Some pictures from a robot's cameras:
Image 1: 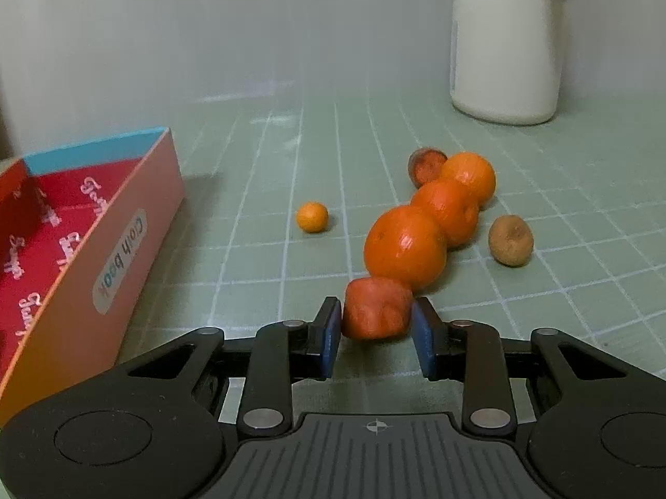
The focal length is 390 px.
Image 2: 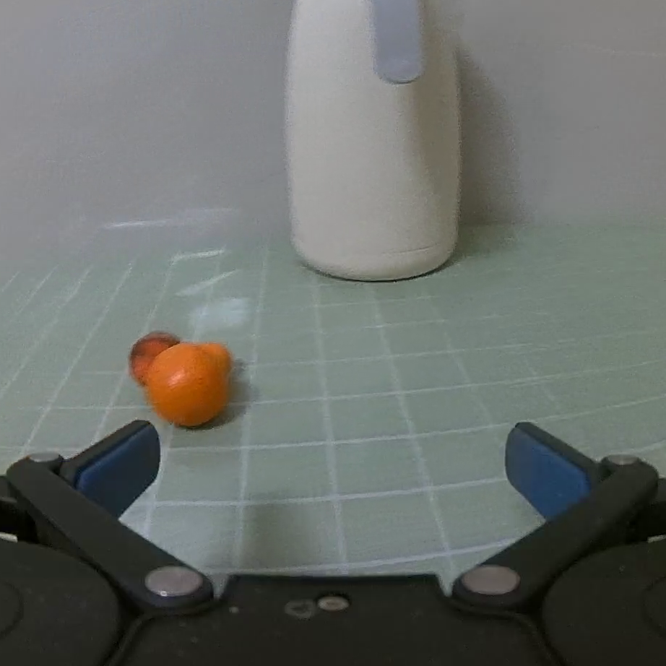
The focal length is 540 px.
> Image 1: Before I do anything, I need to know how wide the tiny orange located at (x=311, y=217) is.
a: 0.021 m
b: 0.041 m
a
